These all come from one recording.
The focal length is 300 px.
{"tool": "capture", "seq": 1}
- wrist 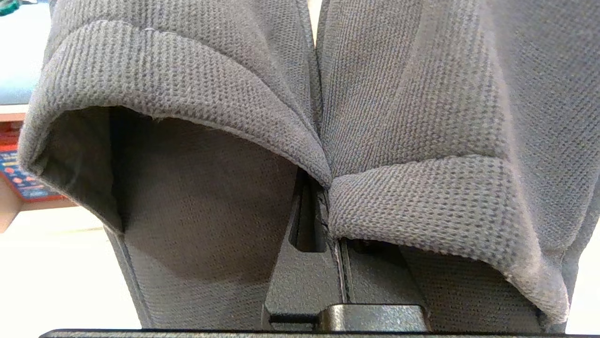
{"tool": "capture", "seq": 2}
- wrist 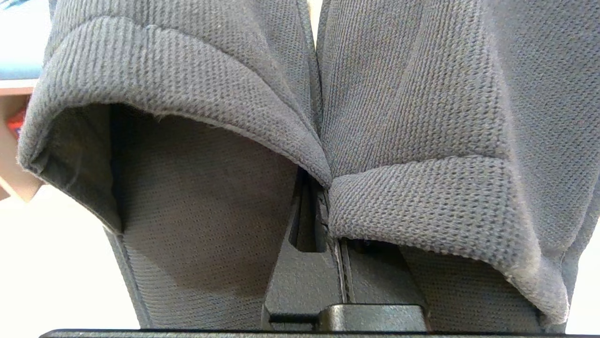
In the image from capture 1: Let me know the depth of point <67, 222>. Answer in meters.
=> 0.783m
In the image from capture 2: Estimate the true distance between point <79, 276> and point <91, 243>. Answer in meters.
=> 0.076m
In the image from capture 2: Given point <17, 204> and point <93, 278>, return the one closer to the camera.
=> point <93, 278>
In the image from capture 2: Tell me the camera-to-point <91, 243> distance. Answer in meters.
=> 0.730m
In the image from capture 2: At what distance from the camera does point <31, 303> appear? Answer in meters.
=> 0.667m
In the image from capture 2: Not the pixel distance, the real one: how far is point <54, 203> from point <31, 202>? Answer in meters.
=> 0.071m
